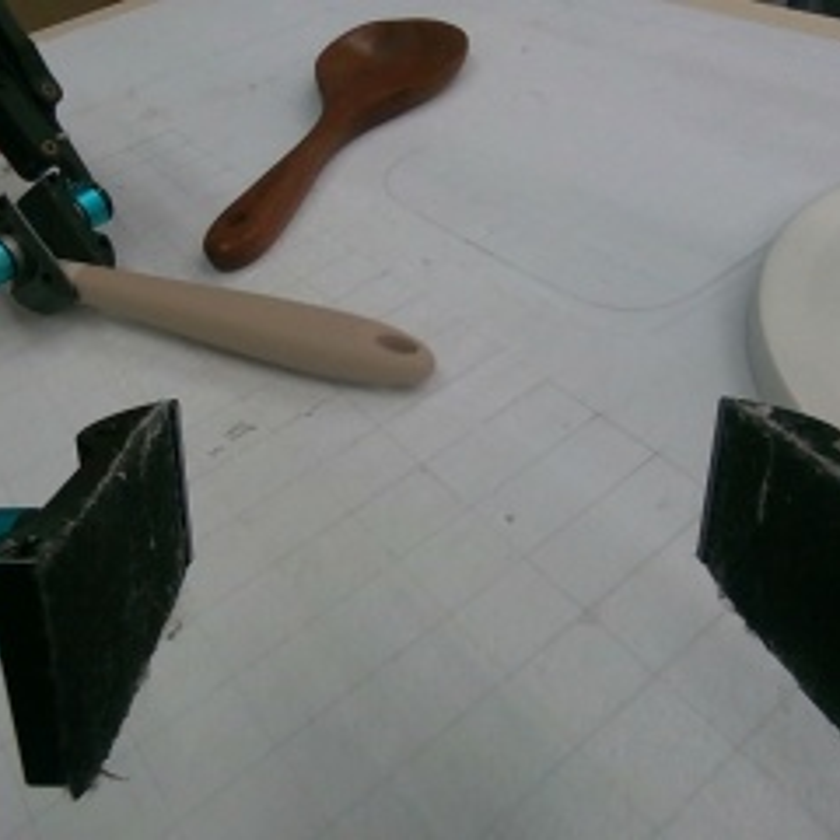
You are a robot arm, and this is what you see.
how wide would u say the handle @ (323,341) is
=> Just about 20 millimetres.
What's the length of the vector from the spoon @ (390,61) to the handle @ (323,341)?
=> Approximately 221 millimetres.
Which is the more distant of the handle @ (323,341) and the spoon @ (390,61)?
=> The spoon, it's more distant.
